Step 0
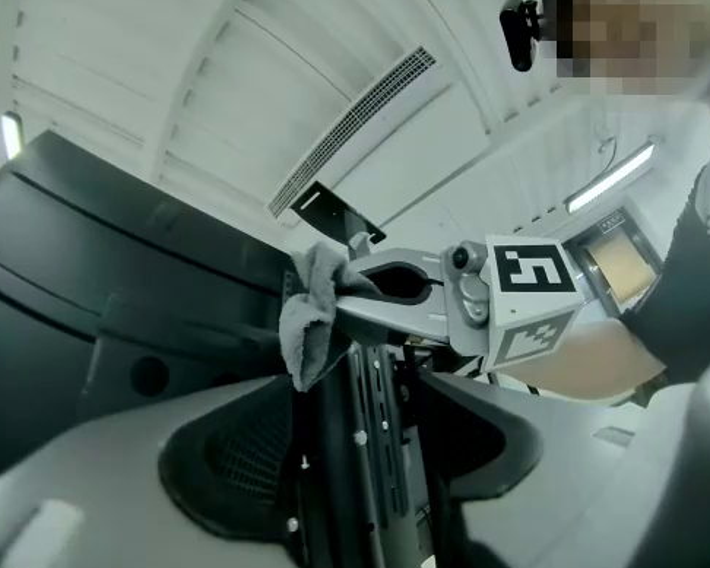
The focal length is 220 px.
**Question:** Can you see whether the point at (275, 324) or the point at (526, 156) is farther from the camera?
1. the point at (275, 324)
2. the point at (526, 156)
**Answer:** 2. the point at (526, 156)

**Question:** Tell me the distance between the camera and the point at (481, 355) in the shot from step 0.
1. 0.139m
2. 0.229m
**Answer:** 1. 0.139m

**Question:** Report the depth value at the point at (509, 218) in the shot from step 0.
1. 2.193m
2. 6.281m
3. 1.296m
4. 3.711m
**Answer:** 1. 2.193m

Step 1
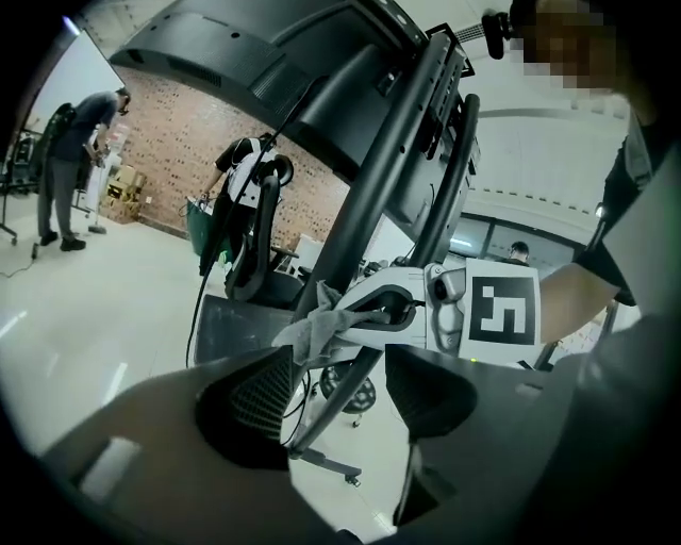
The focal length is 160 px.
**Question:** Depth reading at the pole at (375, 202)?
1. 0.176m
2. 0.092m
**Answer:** 1. 0.176m

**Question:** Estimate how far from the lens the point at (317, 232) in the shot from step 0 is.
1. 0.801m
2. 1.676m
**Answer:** 2. 1.676m

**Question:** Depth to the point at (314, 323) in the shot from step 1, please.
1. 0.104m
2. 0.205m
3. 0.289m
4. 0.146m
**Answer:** 4. 0.146m

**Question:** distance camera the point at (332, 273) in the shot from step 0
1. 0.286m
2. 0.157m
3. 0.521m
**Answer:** 2. 0.157m

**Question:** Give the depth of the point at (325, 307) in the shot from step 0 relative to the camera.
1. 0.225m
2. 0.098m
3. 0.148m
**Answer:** 3. 0.148m

